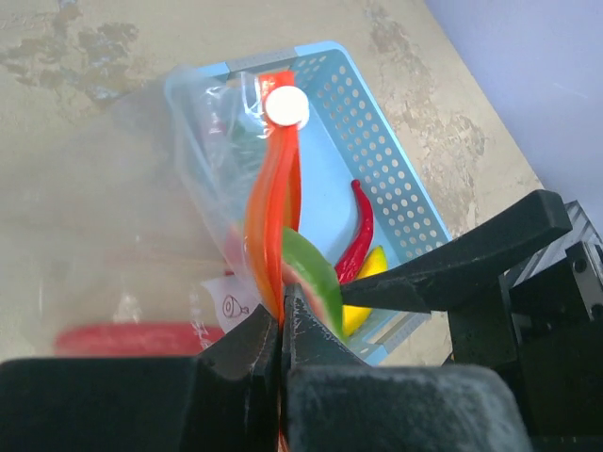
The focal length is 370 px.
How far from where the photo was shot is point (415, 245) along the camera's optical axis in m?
0.433

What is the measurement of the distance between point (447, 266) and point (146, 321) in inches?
10.17

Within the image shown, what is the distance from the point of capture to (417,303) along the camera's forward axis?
0.685ft

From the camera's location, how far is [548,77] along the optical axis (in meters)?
0.607

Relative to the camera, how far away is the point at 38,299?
0.286 metres

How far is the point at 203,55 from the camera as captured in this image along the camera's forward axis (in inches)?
16.16

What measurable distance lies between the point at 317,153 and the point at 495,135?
379mm

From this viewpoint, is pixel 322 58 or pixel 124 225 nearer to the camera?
pixel 124 225

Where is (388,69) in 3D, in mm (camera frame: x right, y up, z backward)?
(124, 242, -550)

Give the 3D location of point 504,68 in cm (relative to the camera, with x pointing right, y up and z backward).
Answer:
(35.2, 28.6, -64.3)

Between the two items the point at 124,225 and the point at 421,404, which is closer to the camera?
the point at 421,404

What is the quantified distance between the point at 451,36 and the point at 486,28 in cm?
6.1

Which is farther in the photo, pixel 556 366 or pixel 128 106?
pixel 128 106

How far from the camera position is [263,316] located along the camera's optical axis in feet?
0.342

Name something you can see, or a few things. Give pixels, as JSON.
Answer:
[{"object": "floppy zip-top bag", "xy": [200, 184]}]

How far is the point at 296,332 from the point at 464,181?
21.45 inches

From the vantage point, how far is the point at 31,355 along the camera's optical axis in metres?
0.276

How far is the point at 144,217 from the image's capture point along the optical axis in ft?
1.112
